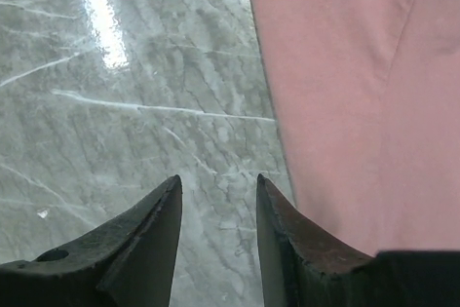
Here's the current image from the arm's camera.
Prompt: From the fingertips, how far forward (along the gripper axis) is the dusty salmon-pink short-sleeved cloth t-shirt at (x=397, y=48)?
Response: 0.119 m

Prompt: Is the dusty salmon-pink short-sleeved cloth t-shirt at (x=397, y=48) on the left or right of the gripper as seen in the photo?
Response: right

